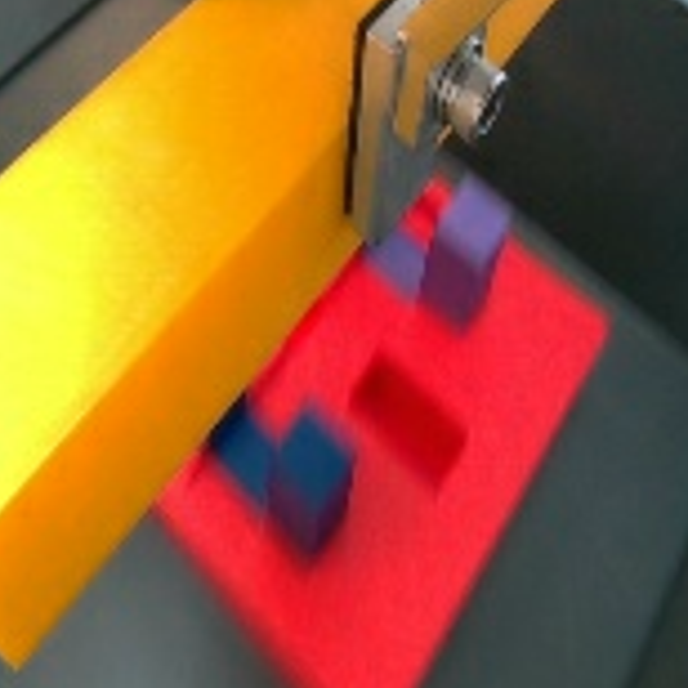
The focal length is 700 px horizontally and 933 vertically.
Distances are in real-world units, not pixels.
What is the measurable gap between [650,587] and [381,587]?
0.17 metres

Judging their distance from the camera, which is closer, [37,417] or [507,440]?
[37,417]

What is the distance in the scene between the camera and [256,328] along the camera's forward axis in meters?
0.14

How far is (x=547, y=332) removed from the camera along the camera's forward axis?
0.42 metres

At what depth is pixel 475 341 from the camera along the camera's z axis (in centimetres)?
41.3

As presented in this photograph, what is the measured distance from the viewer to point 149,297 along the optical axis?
0.390 ft

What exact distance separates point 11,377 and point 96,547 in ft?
0.11

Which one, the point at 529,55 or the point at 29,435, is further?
the point at 529,55

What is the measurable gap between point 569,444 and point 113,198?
1.260 ft

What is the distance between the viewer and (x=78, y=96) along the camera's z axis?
1.736 ft

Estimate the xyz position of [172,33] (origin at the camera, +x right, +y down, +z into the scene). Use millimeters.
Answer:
(-37, -50, 143)

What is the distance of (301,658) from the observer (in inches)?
13.44

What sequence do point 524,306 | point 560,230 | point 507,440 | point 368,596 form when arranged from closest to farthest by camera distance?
point 368,596
point 507,440
point 524,306
point 560,230

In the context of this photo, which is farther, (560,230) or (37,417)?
(560,230)

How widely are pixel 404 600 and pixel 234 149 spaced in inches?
10.15

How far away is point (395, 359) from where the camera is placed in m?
0.41

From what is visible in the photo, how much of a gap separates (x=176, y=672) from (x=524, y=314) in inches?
9.82

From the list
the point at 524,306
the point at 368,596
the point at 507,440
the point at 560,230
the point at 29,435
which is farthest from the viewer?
the point at 560,230

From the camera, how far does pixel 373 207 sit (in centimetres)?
14.3

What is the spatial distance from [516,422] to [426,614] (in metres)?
0.10

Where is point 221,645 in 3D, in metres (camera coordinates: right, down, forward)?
(-0.069, 0.125, 0.392)

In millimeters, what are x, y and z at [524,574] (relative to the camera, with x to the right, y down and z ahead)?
(103, 99, 424)

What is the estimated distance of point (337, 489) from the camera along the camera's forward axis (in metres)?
0.32
